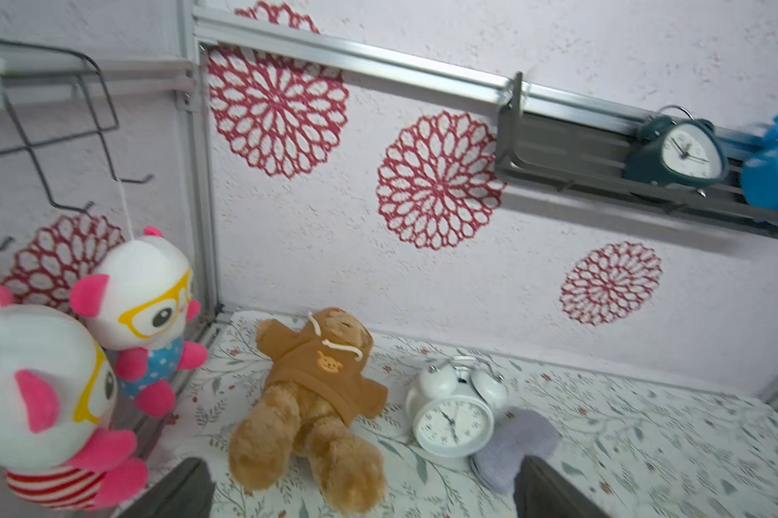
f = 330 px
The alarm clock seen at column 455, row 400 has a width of 12 cm.
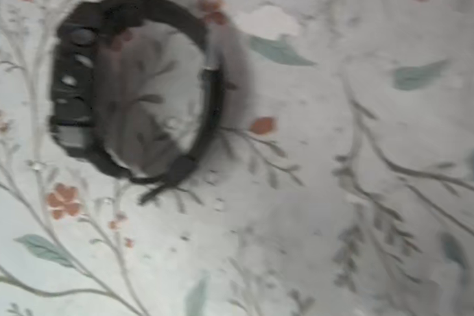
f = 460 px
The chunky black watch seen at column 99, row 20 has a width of 7 cm.
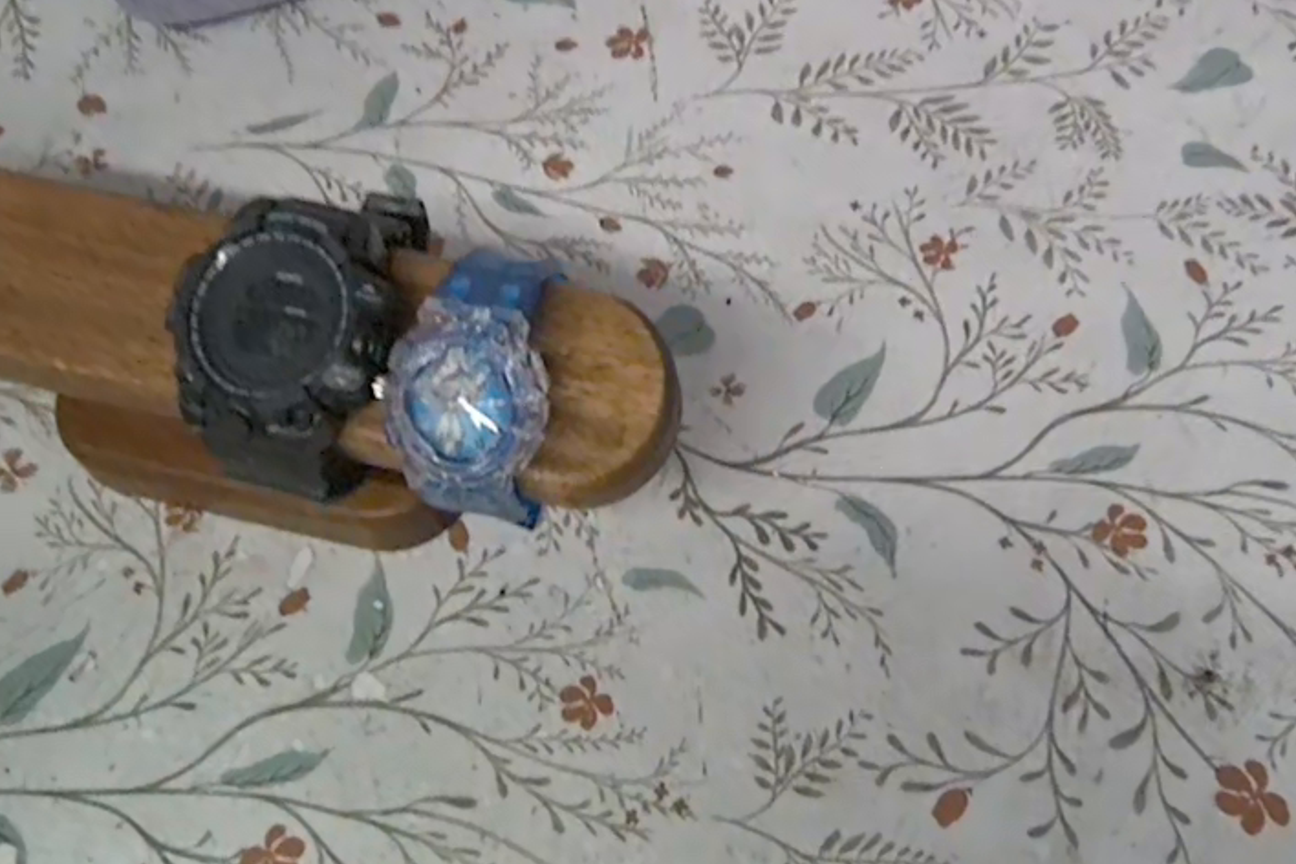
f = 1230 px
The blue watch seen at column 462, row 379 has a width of 4 cm.
